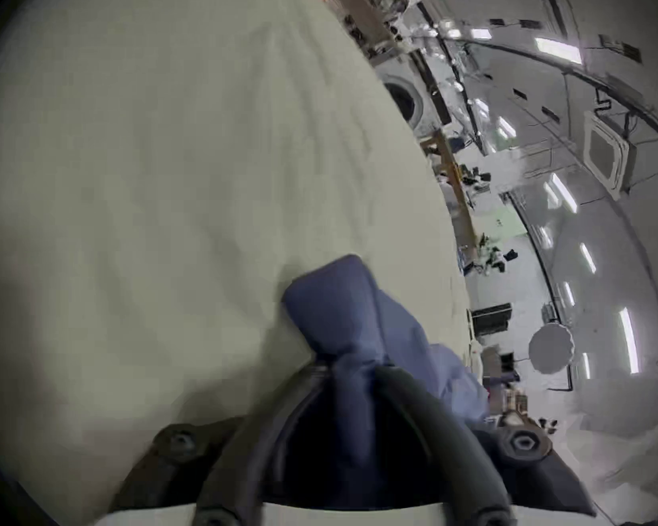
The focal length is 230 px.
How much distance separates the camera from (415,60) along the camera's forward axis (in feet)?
3.027

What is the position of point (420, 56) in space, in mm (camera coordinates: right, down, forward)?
(514, -1231, 898)

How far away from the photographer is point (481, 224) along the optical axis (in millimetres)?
4615

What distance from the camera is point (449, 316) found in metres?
0.441

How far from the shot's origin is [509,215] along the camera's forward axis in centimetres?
431.4

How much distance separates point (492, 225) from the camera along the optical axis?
443.0 centimetres

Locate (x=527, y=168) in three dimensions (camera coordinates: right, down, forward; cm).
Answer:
(594.5, -282.4, 465.3)

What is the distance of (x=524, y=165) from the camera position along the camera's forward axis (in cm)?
463.8

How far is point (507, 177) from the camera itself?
512.7 centimetres

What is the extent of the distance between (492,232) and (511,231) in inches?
19.43

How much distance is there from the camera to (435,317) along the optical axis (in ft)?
1.115

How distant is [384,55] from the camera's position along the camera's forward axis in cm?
101.2

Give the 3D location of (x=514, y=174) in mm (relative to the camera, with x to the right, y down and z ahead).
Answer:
(5575, -2676, 4979)
